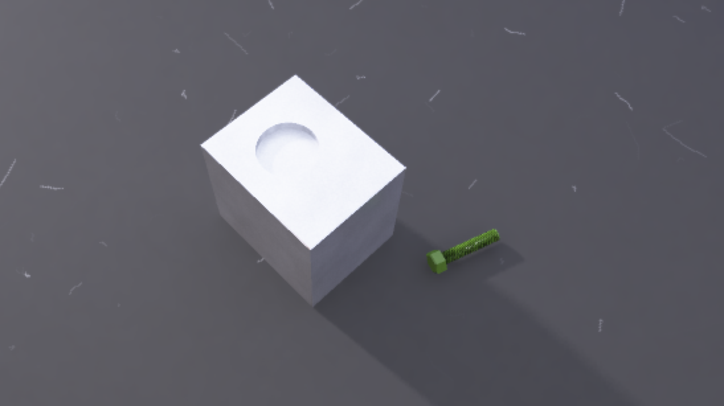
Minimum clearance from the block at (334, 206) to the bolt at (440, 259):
1.8 cm
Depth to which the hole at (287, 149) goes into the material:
0.4 cm
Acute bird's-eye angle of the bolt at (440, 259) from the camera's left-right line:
27 degrees
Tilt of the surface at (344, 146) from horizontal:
0 degrees
